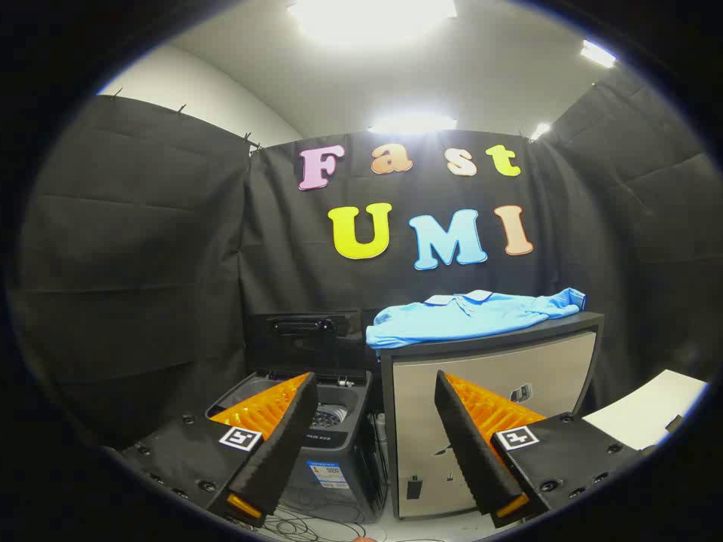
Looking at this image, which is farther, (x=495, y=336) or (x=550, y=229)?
(x=550, y=229)

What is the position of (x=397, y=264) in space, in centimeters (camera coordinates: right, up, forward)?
(17.0, 3.6, 116.7)

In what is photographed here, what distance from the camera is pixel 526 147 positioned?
1.18 meters

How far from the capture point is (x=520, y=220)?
109.5 cm

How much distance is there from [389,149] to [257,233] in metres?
0.92

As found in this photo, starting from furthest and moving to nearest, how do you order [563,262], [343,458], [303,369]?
[563,262] > [303,369] > [343,458]

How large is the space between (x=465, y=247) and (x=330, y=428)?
1.06m

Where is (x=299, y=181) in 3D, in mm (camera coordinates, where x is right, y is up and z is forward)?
(-356, 577, 1281)

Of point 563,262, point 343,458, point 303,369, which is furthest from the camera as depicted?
point 563,262

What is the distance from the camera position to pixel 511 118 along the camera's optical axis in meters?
1.81

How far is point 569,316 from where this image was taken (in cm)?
29.6

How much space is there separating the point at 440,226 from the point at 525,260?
1.596 ft

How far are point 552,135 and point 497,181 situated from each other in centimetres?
61.2

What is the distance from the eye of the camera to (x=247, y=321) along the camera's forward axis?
1.09 metres

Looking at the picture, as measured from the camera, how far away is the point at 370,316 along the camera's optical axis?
3.731 ft

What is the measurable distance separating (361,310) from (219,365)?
74.1cm

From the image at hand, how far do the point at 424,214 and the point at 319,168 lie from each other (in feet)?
2.20

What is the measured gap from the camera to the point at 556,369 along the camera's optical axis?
0.829 ft

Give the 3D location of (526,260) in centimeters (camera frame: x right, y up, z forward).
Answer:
(83.0, 7.3, 105.1)

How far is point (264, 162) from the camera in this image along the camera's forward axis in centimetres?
128.5

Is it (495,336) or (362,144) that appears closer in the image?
(495,336)

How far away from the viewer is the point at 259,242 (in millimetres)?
1168
